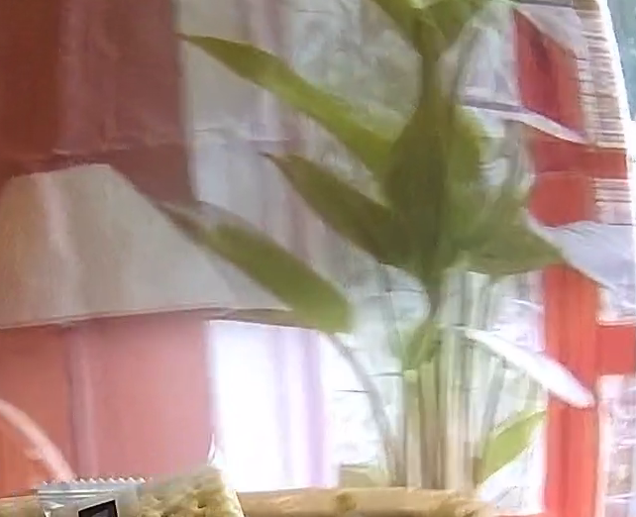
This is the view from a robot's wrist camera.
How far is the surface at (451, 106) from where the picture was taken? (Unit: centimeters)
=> 59.8 cm
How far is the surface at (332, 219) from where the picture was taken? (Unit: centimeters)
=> 58.5 cm
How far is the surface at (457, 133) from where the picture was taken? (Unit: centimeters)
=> 59.8 cm
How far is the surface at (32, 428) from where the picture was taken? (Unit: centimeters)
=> 54.3 cm
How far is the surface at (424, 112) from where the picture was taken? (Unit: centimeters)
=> 59.5 cm
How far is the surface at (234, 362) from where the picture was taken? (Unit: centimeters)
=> 57.1 cm
